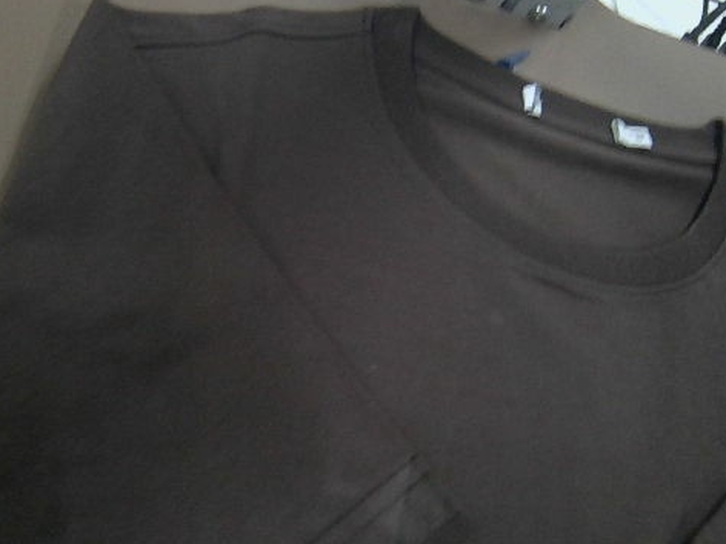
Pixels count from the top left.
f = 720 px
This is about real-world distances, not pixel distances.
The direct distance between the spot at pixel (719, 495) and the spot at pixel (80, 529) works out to 233 mm.
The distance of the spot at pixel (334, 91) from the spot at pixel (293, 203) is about 57 mm.
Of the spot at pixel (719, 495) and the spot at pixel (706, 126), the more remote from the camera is the spot at pixel (706, 126).
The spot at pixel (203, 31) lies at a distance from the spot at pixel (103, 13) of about 38 mm.
